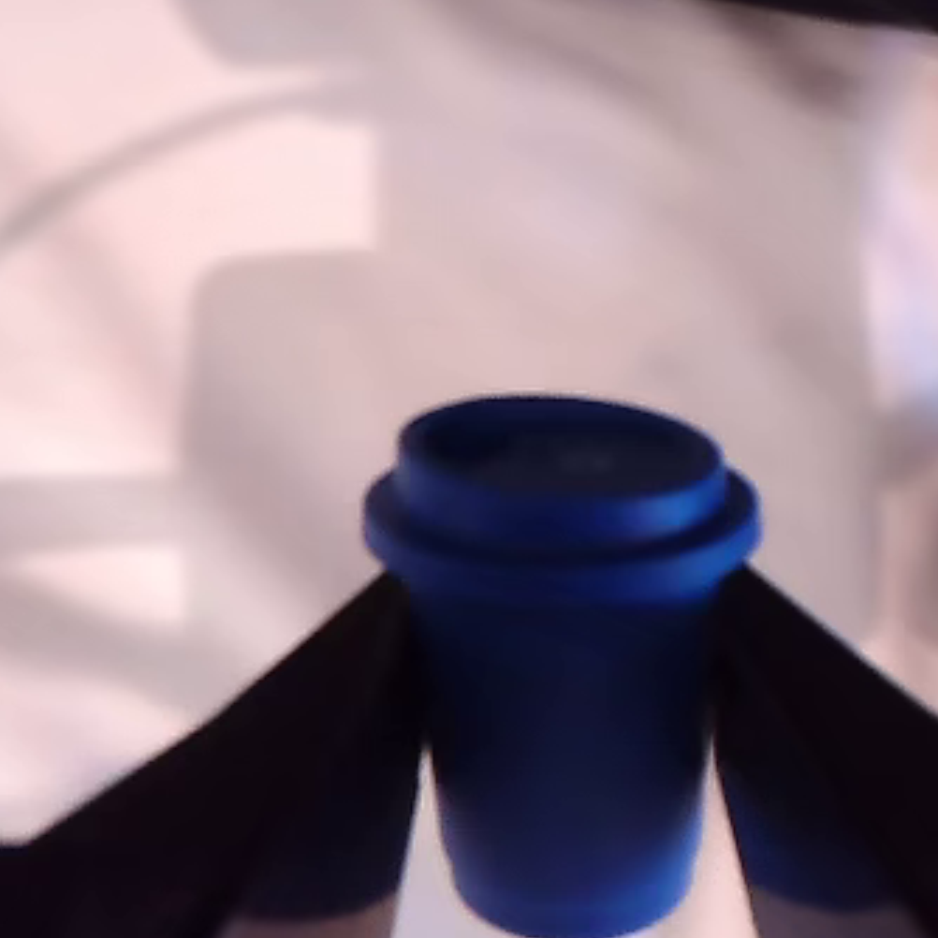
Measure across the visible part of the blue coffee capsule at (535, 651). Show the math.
Real size ≈ 4.9 cm
Endpoints: (484, 919), (585, 398)
Size in the image = √((585 - 484)² + (919 - 398)²) = 531 px
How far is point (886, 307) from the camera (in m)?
0.217
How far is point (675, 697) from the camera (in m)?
0.109
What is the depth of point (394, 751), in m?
0.110
